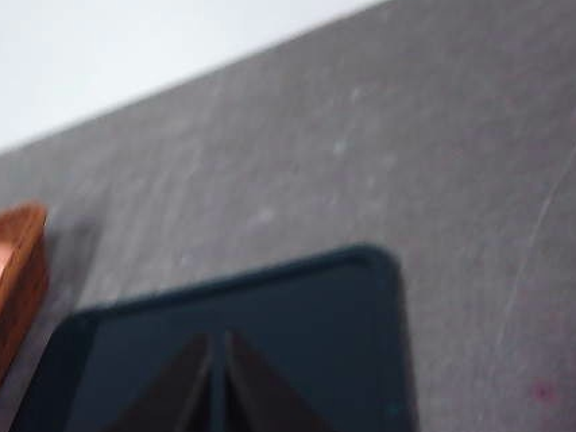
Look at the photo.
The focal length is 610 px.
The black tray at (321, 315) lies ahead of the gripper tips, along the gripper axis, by 0.220 m.
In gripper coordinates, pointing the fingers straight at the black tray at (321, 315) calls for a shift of 0.066 m right and 0.128 m down.
